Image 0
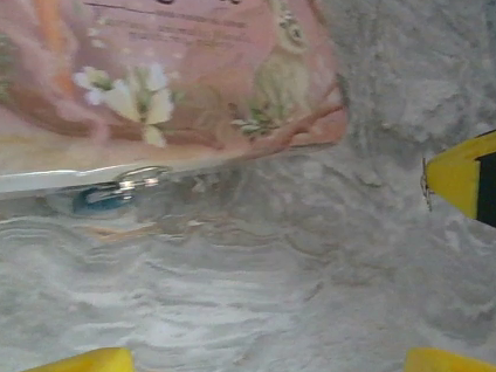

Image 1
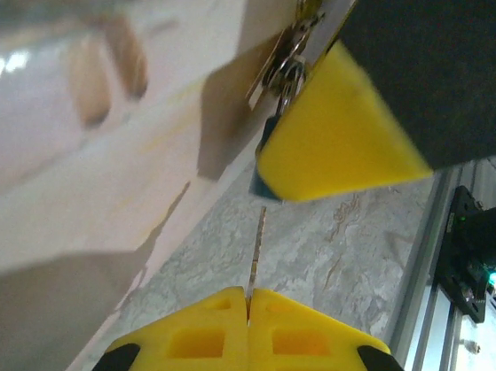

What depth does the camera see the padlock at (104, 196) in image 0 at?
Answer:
Roughly 198 millimetres from the viewpoint.
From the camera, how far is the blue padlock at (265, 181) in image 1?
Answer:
Approximately 97 millimetres.
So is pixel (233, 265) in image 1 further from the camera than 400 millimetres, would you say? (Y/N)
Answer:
N
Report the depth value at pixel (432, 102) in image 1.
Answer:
About 70 millimetres from the camera.
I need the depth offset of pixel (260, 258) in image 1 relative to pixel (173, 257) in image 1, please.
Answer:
by 36 millimetres
